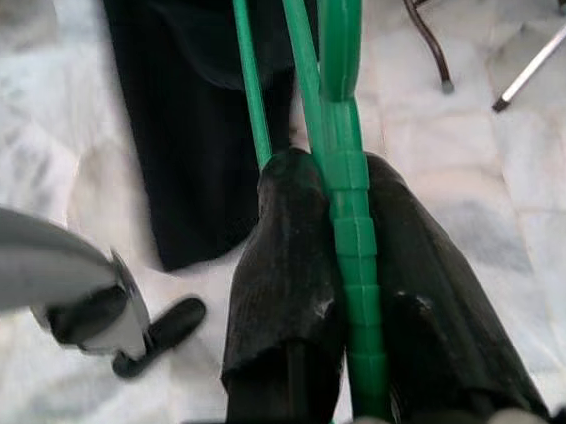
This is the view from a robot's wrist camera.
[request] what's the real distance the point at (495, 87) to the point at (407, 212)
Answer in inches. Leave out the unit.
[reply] 42.3
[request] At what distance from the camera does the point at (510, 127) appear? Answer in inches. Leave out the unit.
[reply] 35.8
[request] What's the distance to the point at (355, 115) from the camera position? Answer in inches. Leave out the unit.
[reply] 2.8
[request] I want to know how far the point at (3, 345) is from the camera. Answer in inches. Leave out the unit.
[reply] 31.2
